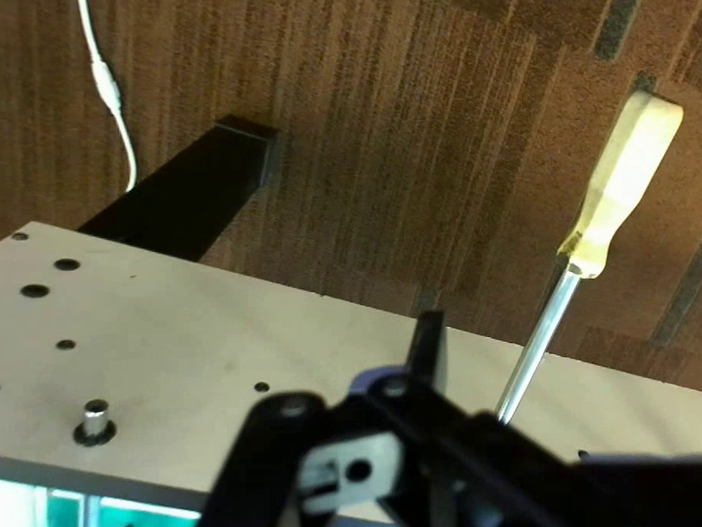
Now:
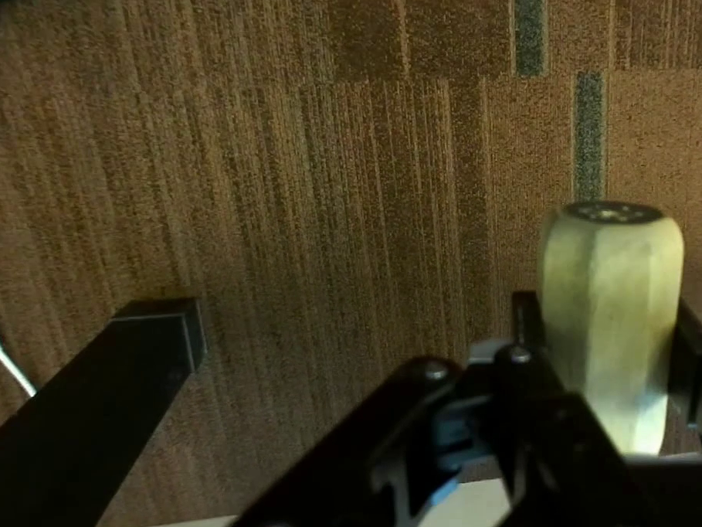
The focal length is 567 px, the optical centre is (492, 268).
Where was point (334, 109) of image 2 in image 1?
[441, 25]
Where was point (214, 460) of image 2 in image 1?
[246, 258]
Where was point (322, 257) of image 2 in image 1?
[386, 137]
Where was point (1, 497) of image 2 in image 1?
[154, 226]
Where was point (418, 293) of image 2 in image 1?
[447, 193]
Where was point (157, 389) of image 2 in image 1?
[241, 191]
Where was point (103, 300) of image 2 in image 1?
[209, 105]
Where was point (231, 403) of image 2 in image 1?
[275, 221]
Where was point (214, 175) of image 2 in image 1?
[329, 40]
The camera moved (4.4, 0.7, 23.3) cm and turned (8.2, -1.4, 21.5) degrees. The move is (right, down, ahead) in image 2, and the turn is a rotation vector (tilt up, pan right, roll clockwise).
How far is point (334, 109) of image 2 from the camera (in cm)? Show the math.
In image 1: (441, 25)
Lens distortion: small
Corrected for the turn = (441, 25) rotated by (-8.2, 1.4, -21.5) degrees = (390, 146)
Disparity in x = 390 - 334 = 56 px
Pixels from centre = 390 - 492 = -102 px
Depth = (focal length · move right - pixels from centre · move ahead) / disparity = (567 · 4.4 - (-102) · 23.3) / 56 = (2494.8 - (-2376.6)) / 56 = 4871.4 / 56 = 87.0 cm
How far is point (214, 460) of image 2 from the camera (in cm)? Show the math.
In image 1: (246, 258)
Lens distortion: small
Corrected for the turn = (246, 258) rotated by (-8.2, 1.4, -21.5) degrees = (286, 427)
Disparity in x = 286 - 214 = 72 px
Pixels from centre = 286 - 492 = -206 px
Depth = (focal length · move right - pixels from centre · move ahead) / disparity = (567 · 4.4 - (-206) · 23.3) / 72 = (2494.8 - (-4799.8)) / 72 = 7294.6 / 72 = 101.3 cm
